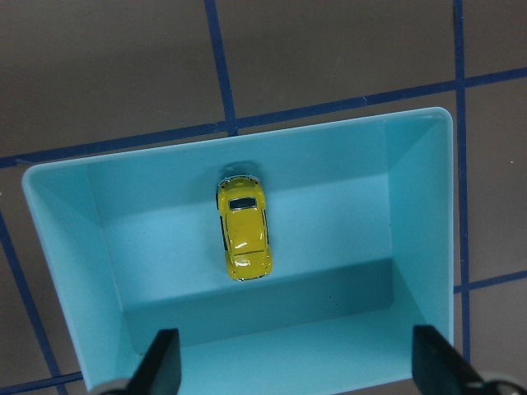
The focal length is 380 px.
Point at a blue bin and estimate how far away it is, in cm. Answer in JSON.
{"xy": [357, 188], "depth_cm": 40.2}
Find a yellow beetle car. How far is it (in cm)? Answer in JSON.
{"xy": [240, 197], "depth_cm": 35.6}
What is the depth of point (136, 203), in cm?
37.7
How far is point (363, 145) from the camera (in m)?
0.391
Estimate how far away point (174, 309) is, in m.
0.409
